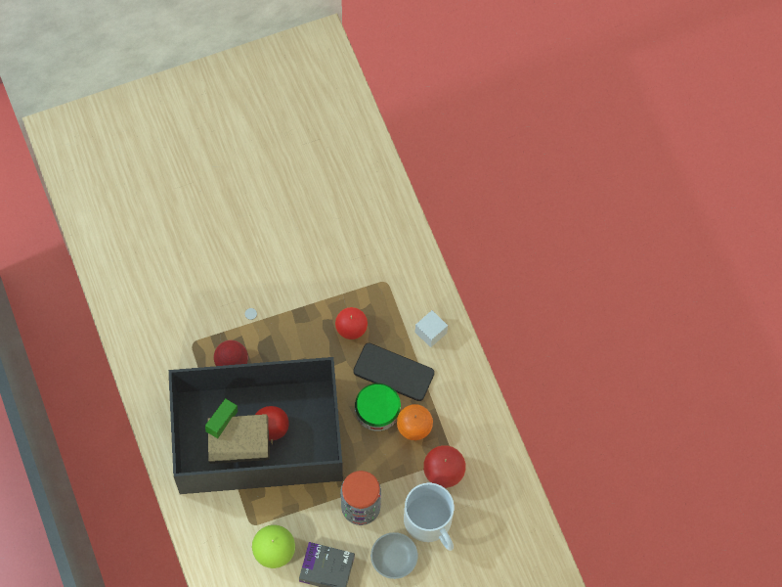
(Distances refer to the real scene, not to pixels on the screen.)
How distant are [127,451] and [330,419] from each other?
0.85 meters

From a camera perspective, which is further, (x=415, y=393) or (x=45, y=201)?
(x=45, y=201)

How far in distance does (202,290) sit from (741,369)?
137.0 centimetres

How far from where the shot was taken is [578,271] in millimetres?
4266

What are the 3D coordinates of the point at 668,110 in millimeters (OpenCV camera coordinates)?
(673, -445, 4425)

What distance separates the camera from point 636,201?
433.5cm

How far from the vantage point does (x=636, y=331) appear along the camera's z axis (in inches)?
165.90

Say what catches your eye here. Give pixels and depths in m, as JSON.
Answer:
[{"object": "mug", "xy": [429, 514], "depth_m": 3.327}, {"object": "phone", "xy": [394, 372], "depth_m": 3.422}]

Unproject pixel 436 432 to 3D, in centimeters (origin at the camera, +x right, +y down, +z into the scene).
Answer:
(8.4, 25.9, 338.8)

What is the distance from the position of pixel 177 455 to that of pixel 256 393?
20.7 cm

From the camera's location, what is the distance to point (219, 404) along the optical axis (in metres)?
3.40

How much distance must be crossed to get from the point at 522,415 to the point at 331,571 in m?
0.99

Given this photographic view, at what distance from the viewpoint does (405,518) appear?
327.8cm

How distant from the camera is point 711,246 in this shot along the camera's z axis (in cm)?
429.5

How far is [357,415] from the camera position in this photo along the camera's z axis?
3.37m

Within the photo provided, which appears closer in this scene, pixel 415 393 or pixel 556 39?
pixel 415 393

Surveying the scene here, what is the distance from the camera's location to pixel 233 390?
3409 mm

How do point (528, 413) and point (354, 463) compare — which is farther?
point (528, 413)
